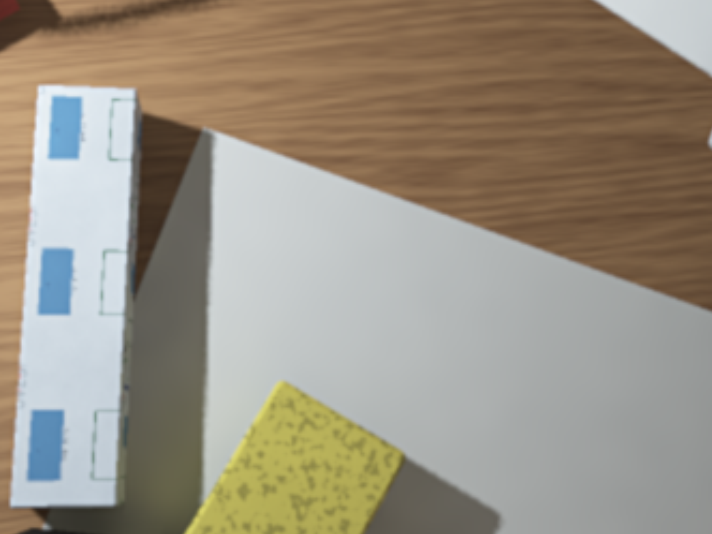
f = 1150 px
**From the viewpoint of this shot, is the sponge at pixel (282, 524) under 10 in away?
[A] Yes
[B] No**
B

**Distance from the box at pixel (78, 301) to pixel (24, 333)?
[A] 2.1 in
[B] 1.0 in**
B

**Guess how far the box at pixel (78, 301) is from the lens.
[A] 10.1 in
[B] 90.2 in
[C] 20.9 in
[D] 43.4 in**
C

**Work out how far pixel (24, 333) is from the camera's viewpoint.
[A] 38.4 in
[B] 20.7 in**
B

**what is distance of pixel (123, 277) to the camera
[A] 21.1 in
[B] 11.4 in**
A

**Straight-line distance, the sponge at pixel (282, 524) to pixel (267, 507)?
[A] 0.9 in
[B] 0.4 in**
B

